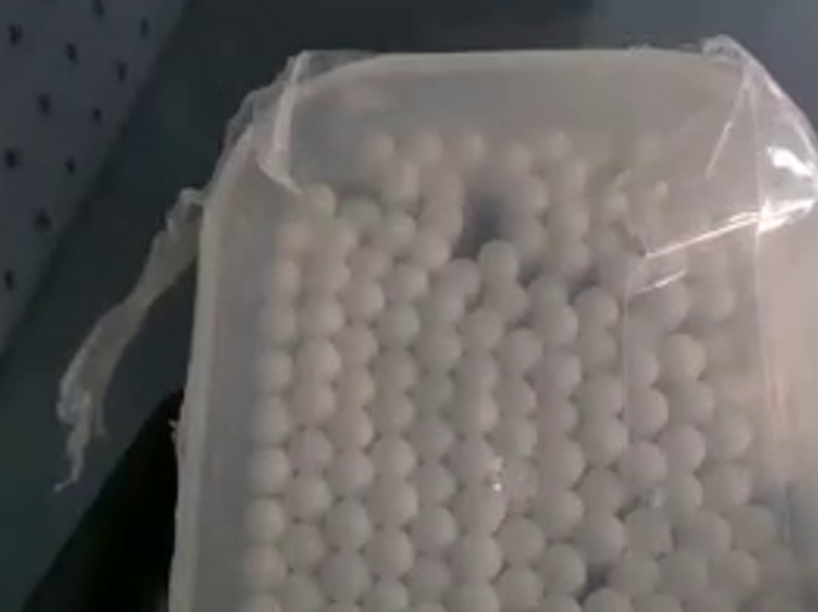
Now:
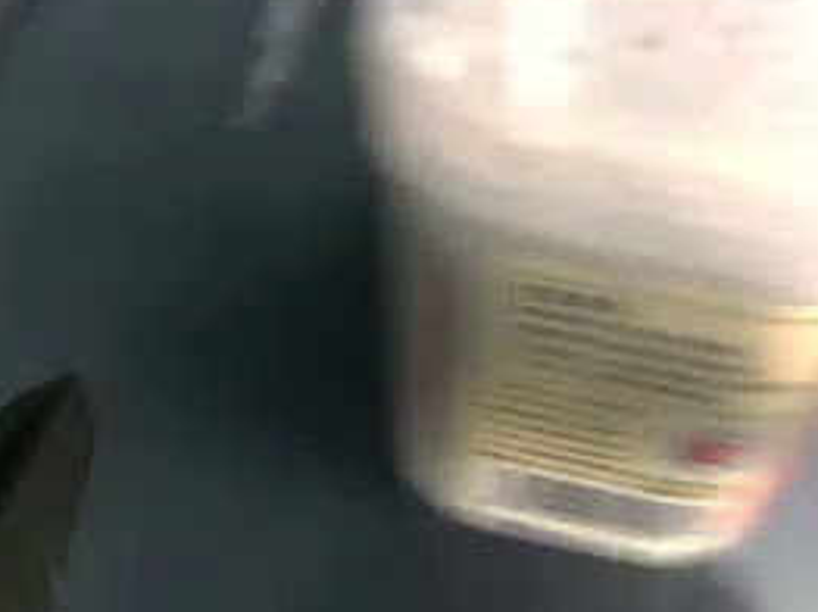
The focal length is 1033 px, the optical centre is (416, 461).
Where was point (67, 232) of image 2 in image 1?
[52, 522]
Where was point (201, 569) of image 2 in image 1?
out of view
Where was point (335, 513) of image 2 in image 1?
out of view
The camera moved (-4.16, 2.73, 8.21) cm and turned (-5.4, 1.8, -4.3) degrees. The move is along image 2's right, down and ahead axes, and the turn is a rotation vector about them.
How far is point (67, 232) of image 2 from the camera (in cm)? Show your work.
In image 1: (52, 522)
Lens distortion: small
Without the rotation = (52, 522) rotated by (5.4, -1.8, 4.3) degrees = (15, 396)
Shift in y = 396 - 232 = 164 px
Pixels from centre = 396 - 461 = -65 px
Depth = (focal length · move down - pixels from centre · move ahead) / shift = (1033 · 2.73 - (-65) · 8.21) / 164 = (2820.09 - (-533.65)) / 164 = 3353.74 / 164 = 20.4 cm
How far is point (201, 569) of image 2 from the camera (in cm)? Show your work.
In image 1: out of view, so can't triangulate
Estimated depth ≈ 16.7 cm
